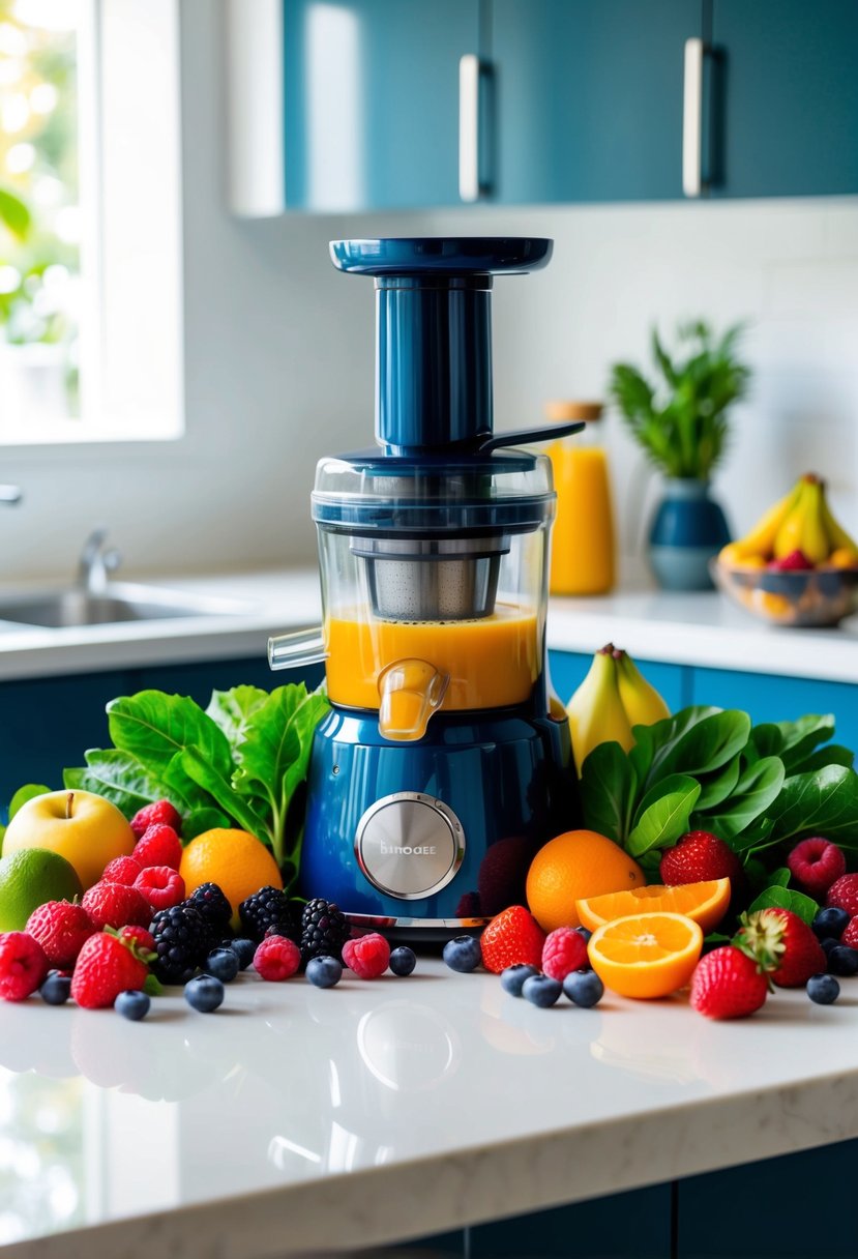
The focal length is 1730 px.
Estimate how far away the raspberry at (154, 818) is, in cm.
138.5
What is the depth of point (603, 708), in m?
1.420
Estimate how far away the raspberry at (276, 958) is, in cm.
118.0
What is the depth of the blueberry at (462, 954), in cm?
121.3
